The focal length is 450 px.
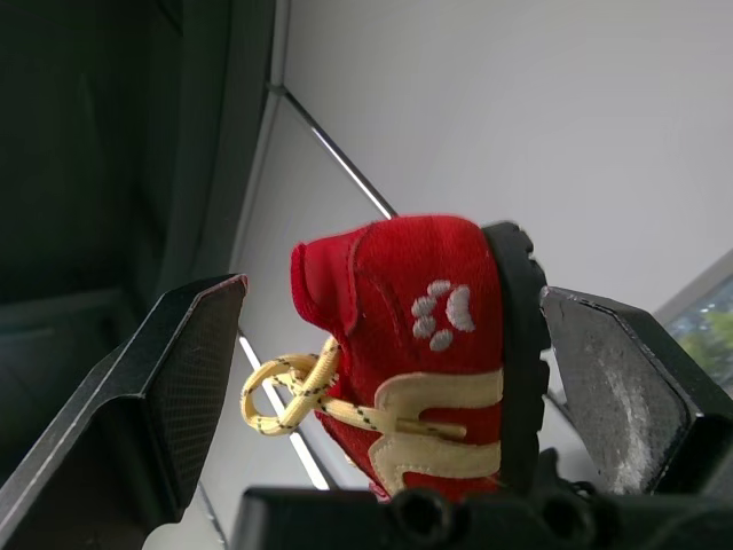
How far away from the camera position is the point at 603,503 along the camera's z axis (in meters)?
0.050

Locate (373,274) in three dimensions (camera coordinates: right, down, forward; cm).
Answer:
(0.2, 0.0, 11.0)

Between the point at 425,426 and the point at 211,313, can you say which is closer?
the point at 211,313

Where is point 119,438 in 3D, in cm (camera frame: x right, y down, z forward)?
(-3.5, 2.3, 6.2)

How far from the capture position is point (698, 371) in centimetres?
6.7

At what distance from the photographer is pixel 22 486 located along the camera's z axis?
0.052 meters

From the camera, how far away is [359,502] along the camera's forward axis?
0.046 metres

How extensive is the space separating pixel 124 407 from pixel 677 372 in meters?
0.080

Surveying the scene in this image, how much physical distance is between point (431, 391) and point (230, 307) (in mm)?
55

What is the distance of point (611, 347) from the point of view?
0.077 metres

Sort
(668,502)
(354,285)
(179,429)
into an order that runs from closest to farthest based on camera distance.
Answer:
(668,502) → (179,429) → (354,285)

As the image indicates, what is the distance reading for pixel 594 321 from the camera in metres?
0.082

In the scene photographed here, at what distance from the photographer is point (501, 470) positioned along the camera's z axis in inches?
4.35

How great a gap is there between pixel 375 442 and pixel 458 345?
0.035 meters

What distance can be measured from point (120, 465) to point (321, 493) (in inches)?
1.34

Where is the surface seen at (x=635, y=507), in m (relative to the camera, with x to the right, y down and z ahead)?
(0.030, 0.026, 0.049)

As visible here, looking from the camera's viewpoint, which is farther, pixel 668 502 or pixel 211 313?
pixel 211 313

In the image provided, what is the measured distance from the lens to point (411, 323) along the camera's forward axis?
0.367 feet

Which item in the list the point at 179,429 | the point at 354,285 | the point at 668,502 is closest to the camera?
the point at 668,502

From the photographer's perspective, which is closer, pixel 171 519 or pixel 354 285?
pixel 171 519

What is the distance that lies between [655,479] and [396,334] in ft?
0.199

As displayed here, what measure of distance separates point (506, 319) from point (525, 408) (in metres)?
0.022

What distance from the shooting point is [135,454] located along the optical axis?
0.064 m
